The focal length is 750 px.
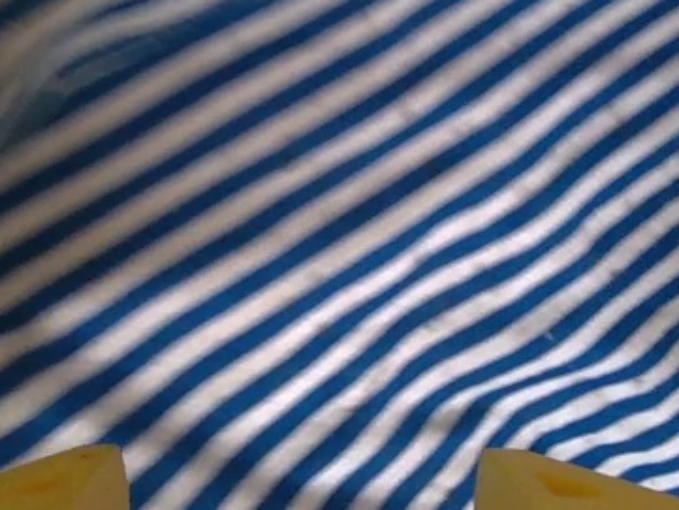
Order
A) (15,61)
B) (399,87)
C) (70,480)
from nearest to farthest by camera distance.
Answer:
(70,480) < (15,61) < (399,87)

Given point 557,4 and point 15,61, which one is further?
point 557,4

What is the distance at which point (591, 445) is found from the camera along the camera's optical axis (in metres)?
0.18

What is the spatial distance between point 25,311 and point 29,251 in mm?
11

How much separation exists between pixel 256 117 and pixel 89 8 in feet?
0.12

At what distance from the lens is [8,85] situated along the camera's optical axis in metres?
0.13

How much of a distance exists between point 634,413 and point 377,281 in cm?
7.5

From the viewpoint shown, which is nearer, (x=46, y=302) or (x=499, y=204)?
(x=46, y=302)

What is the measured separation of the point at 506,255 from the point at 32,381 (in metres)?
0.10

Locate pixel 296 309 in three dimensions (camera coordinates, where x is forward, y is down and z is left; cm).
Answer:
(14.6, 1.1, 0.9)

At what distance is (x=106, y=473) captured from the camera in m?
0.08

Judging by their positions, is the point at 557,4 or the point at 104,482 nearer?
the point at 104,482

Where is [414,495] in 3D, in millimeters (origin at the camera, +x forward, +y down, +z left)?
(163, 51, -16)

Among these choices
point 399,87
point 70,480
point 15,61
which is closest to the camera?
point 70,480

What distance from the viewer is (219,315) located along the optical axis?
5.52 inches

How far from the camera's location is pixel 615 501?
0.08 meters

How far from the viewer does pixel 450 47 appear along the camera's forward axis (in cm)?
15.3

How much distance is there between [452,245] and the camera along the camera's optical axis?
0.520 feet

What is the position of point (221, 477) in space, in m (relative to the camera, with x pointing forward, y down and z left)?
(0.145, 0.043, 0.023)

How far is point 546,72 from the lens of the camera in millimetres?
162

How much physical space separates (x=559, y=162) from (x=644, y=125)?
0.081 ft

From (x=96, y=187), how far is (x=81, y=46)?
0.03m

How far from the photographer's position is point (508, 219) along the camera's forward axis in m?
0.16
